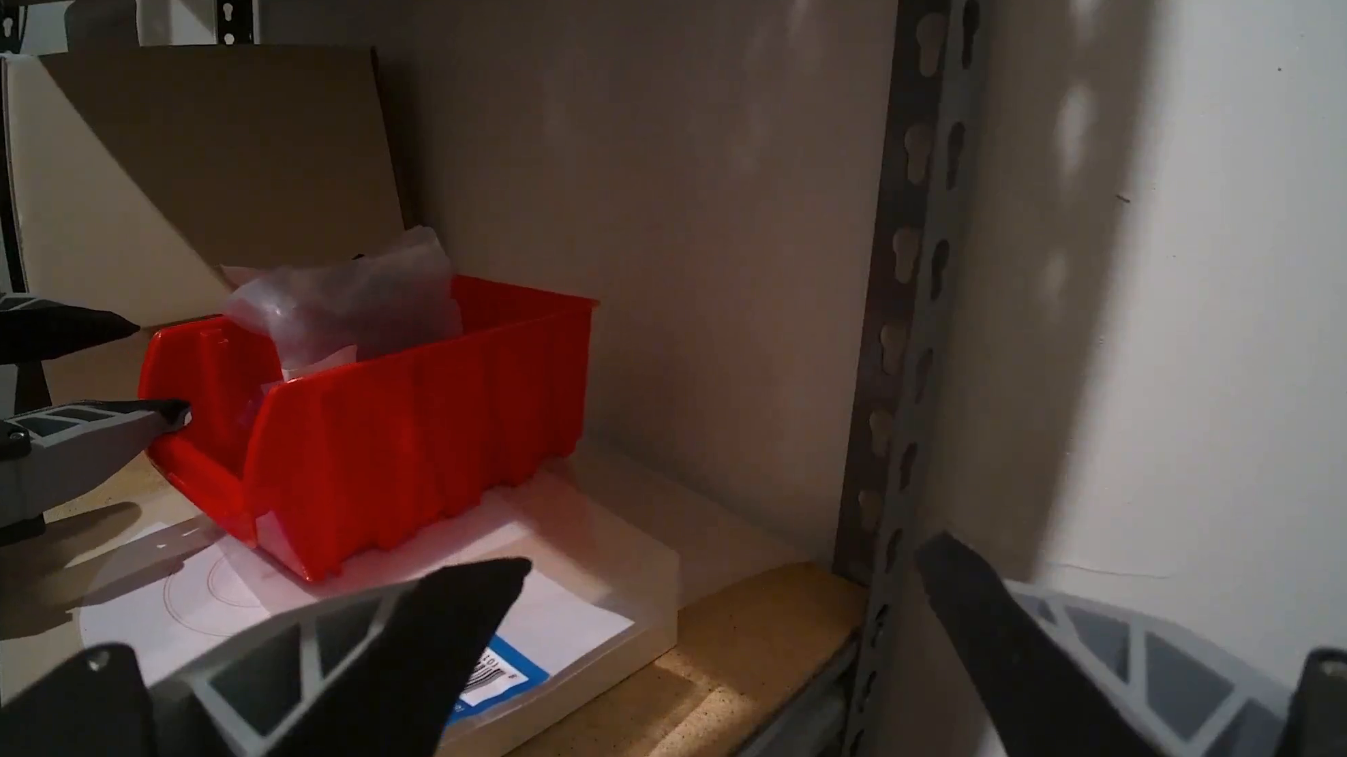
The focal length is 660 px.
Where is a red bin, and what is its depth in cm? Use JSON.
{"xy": [325, 467], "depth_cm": 19.8}
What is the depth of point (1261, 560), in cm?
20.7
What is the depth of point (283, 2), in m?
0.620
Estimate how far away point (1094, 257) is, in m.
0.223
